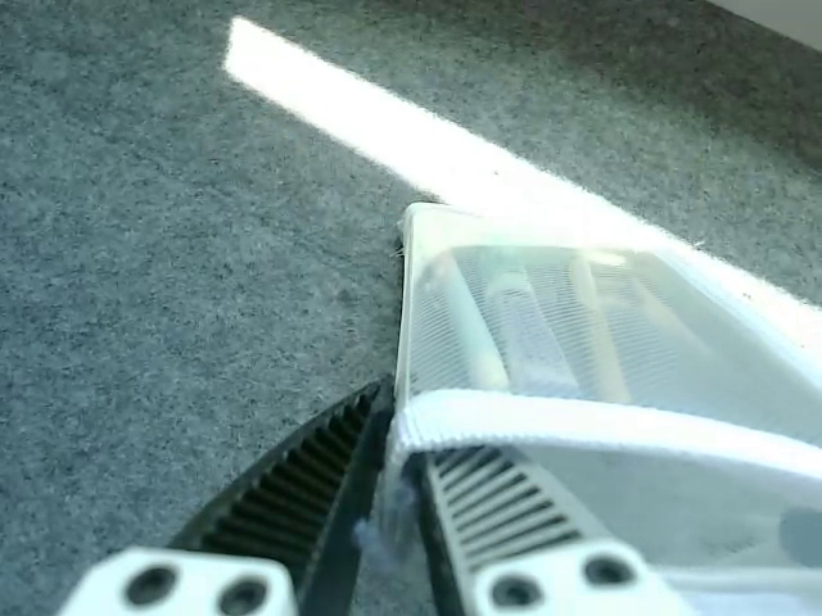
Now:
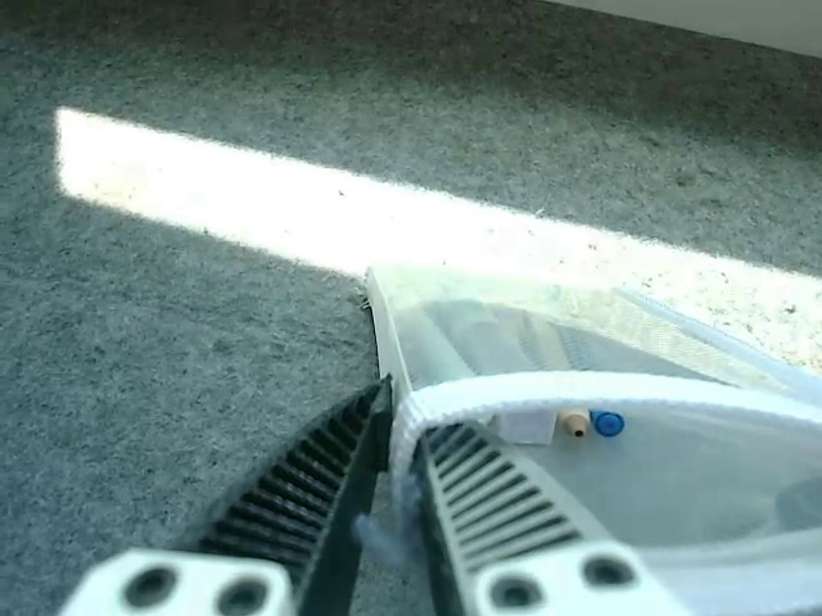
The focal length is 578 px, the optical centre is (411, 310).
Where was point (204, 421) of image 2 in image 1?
[314, 366]
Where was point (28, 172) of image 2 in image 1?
[195, 73]
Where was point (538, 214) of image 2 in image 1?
[696, 247]
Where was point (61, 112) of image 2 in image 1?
[237, 20]
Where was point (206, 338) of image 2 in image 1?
[331, 284]
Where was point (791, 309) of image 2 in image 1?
out of view
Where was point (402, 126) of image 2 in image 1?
[573, 118]
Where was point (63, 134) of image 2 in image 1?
[234, 43]
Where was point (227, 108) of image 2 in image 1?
[400, 56]
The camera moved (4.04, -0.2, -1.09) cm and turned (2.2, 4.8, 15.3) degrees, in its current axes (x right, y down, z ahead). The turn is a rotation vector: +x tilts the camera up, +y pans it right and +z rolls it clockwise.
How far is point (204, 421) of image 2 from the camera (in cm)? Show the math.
In image 1: (314, 366)
Lens distortion: small
Without the rotation = (314, 366) rotated by (-2.2, -4.8, -15.3) degrees = (285, 420)
Disparity in x = 285 - 204 = 81 px
Pixels from centre = 285 - 411 = -126 px
Depth = (focal length * move right - pixels from centre * move ahead) / disparity = (578 * 4.04 - (-126) * (-1.09)) / 81 = (2335.12 - 137.34) / 81 = 2197.78 / 81 = 27.1 cm
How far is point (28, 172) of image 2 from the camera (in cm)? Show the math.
In image 1: (195, 73)
Lens distortion: small
Without the rotation = (195, 73) rotated by (-2.2, -4.8, -15.3) degrees = (87, 163)
Disparity in x = 87 - 28 = 59 px
Pixels from centre = 87 - 411 = -324 px
Depth = (focal length * move right - pixels from centre * move ahead) / disparity = (578 * 4.04 - (-324) * (-1.09)) / 59 = (2335.12 - 353.16) / 59 = 1981.96 / 59 = 33.6 cm
